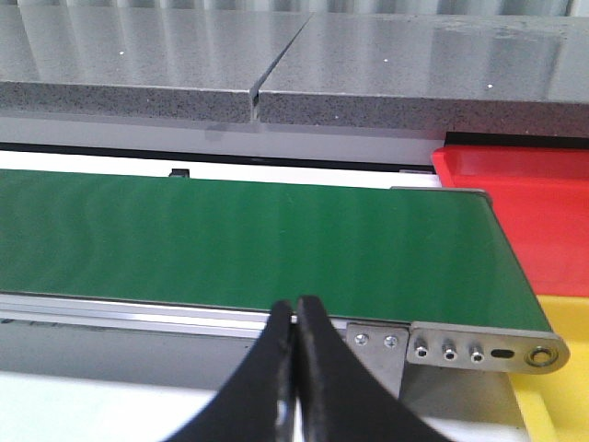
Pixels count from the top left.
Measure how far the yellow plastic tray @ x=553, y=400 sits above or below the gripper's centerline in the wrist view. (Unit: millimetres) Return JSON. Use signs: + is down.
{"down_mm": 141}
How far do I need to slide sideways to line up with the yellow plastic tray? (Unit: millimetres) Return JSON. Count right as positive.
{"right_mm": 161}
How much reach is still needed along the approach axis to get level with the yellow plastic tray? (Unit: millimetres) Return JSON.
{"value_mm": 130}
